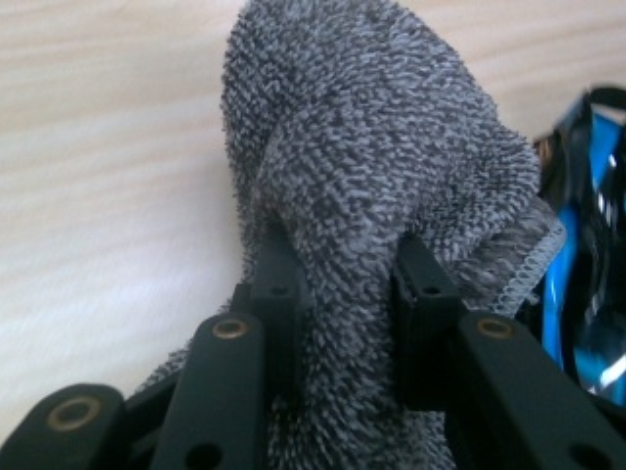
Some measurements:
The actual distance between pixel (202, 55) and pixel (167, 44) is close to 14 mm.
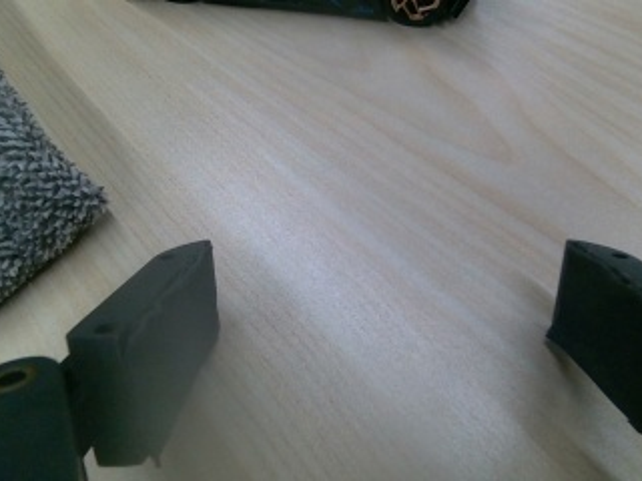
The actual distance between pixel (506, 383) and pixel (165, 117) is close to 121 mm.
